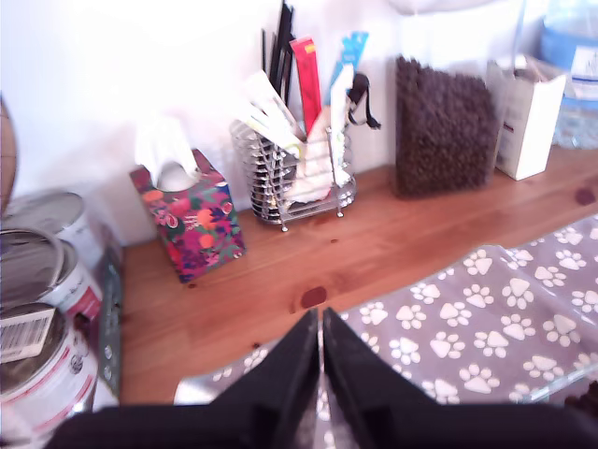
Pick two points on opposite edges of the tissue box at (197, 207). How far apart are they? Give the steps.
Real span ≈ 9.3 cm
Edge pixels: (158, 227), (229, 193)
Apparent span = sqrt((229 - 158)^2 + (227 - 193)^2) = 79 px
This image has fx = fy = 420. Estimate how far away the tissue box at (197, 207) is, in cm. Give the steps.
Depth = focal length * real span / apparent span = 420 * 9.3 / 79 = 49.4 cm
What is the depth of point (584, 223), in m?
0.544
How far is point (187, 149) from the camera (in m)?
0.549
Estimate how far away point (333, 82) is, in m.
0.488
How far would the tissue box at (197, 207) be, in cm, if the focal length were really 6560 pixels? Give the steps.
Depth = focal length * real span / apparent span = 6560 * 9.3 / 79 = 772.3 cm
